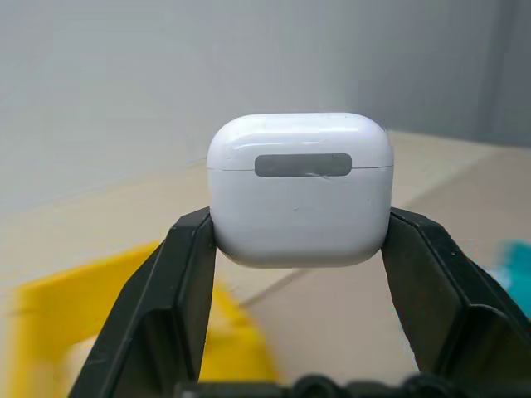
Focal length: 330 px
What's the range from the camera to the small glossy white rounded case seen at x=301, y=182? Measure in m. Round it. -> 0.08 meters from the camera.
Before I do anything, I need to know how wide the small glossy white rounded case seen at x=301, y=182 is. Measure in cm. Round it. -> Something like 5 centimeters.
